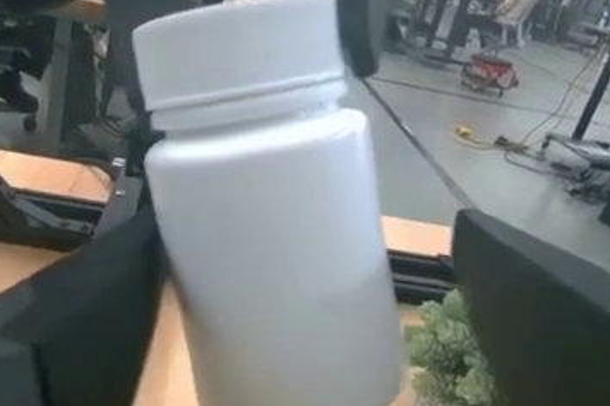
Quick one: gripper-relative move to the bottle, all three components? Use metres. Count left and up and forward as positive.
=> +0.011, +0.014, -0.017
